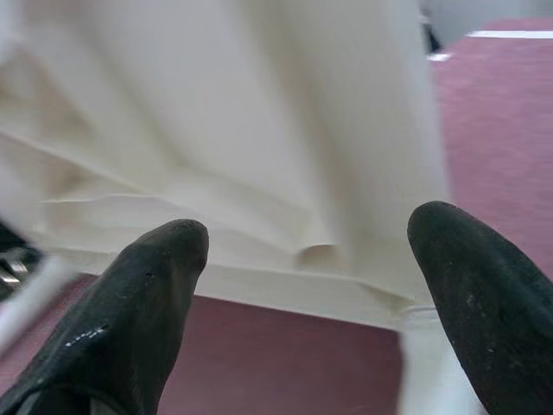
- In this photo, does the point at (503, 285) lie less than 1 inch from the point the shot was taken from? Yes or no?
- No.
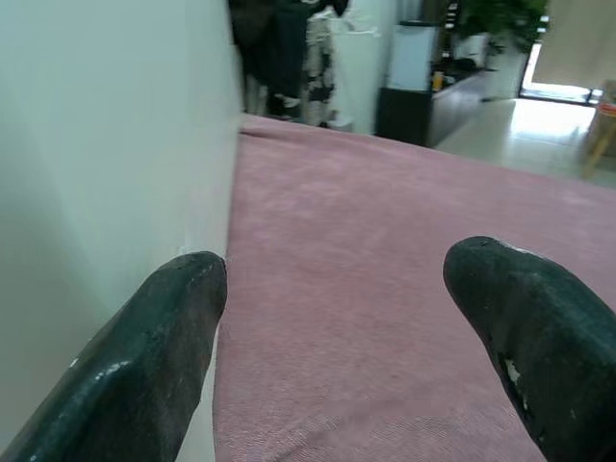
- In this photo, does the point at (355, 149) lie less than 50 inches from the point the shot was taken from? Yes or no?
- Yes.
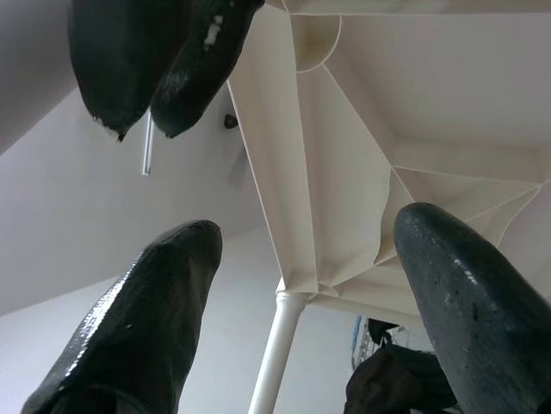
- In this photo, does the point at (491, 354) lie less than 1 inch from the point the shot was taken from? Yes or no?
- No.
